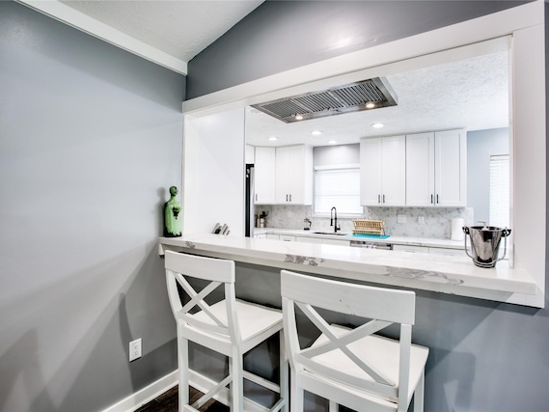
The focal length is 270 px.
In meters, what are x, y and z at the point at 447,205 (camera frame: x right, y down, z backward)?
(2.25, -0.01, -3.46)

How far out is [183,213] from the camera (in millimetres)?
2118

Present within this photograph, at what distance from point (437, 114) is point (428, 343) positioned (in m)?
2.63

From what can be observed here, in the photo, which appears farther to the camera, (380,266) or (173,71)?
(173,71)

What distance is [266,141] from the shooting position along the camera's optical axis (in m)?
4.44

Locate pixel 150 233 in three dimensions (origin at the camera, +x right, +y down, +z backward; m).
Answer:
(-0.87, 0.19, -1.95)

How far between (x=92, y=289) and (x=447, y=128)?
13.2ft

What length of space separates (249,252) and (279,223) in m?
3.71

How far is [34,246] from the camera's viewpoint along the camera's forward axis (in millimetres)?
1440

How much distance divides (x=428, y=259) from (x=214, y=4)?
1850 millimetres

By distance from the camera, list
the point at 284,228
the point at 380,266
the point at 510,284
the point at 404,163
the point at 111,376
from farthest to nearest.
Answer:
the point at 284,228, the point at 404,163, the point at 111,376, the point at 380,266, the point at 510,284

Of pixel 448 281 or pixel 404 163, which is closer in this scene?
pixel 448 281

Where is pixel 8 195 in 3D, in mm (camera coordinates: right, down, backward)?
(-1281, -51, -1359)

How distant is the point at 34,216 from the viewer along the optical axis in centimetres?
144

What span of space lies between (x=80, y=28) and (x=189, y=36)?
611 millimetres

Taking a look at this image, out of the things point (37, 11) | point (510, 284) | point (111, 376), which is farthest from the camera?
point (111, 376)

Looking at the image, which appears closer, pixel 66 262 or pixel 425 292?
pixel 425 292

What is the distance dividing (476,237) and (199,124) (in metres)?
2.03

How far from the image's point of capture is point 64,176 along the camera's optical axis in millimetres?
1535

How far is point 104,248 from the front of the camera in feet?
5.58

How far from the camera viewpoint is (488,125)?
331cm

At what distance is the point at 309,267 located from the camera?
1359mm

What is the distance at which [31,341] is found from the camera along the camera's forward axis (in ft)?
4.71
